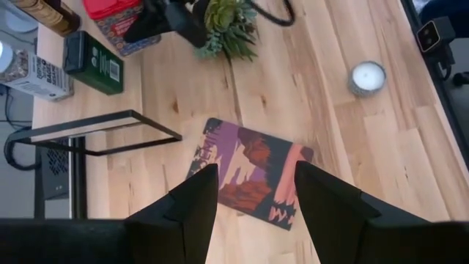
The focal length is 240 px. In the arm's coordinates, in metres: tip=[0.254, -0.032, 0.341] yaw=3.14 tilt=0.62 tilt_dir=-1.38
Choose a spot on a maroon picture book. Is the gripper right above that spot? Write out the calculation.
Maroon picture book: at (253, 172)
Spot straight below the gripper: (268, 192)
Error right in the image ≈ -0.027 m
Error up in the image ≈ 0.037 m
Image right, in the arm's axes = (cos(yaw), sin(yaw)) = (cos(3.14), sin(3.14)) = (-1.000, 0.002)
Image up, in the arm's axes = (-sin(yaw), cos(yaw)) = (-0.002, -1.000)
Move = error right * image right + error up * image up = -0.027 * (-1.000, 0.002) + 0.037 * (-0.002, -1.000) = (0.027, -0.037) m
Goal = tip + move = (0.254, -0.032) + (0.027, -0.037) = (0.281, -0.069) m
Distance to move = sqrt(0.027^2 + (-0.037)^2) = 0.046 m
Lined up (within 0.02 m)? 0.046 >= 0.02, so no
